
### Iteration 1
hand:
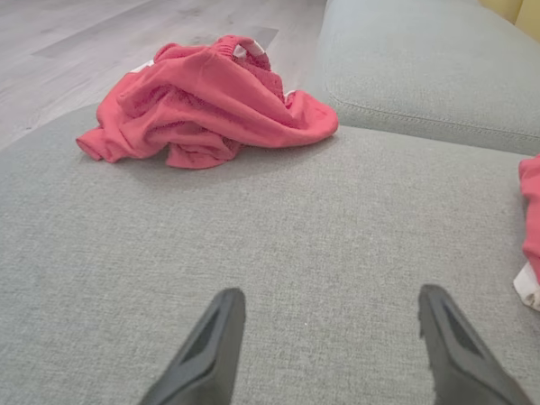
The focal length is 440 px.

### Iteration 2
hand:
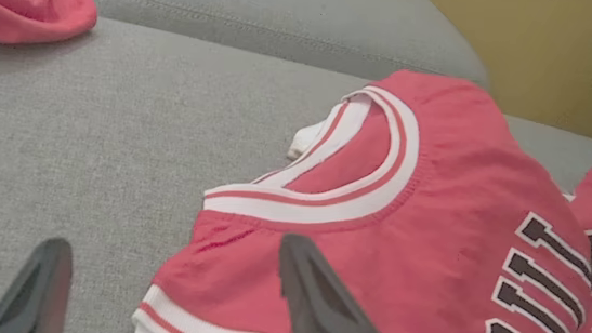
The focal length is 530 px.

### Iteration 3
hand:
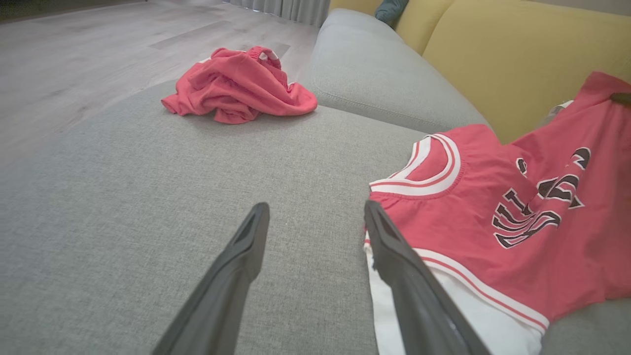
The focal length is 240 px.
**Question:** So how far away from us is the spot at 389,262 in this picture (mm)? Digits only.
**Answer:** 78

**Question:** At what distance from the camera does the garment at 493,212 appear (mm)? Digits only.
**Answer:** 253

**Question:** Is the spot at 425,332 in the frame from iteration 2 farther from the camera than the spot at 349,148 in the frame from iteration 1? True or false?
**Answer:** false

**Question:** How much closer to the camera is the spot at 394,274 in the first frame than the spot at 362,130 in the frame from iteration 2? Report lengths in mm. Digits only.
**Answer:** 65

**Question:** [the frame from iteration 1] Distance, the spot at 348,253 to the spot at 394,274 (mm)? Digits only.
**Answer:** 30

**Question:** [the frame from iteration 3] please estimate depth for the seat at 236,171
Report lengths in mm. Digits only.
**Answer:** 235

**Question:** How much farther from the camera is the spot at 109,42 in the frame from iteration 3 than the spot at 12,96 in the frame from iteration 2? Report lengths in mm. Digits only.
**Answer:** 1050

